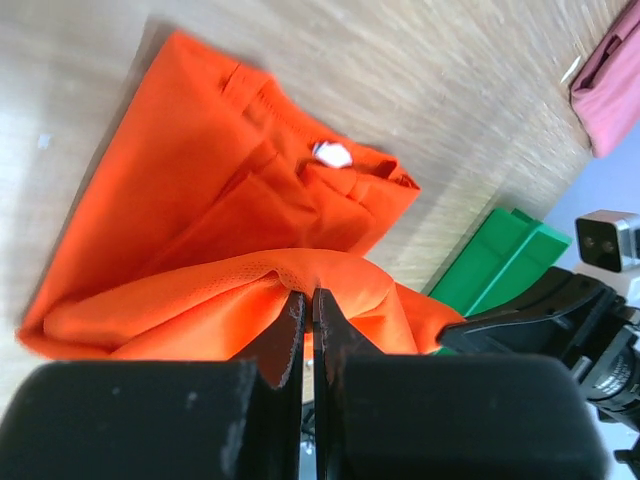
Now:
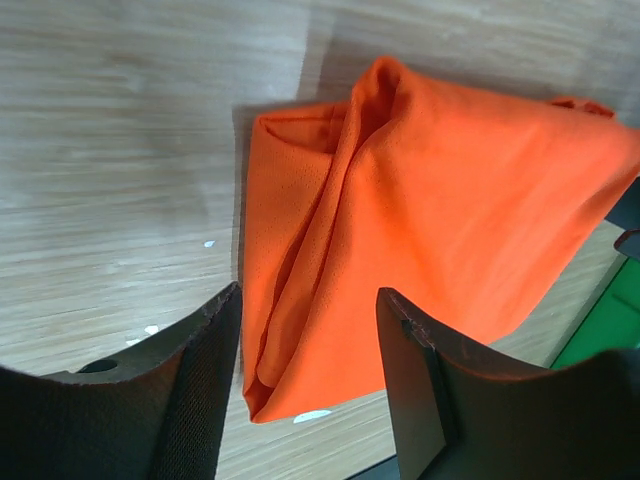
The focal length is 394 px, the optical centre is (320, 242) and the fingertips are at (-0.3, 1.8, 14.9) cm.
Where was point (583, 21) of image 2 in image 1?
[421, 59]
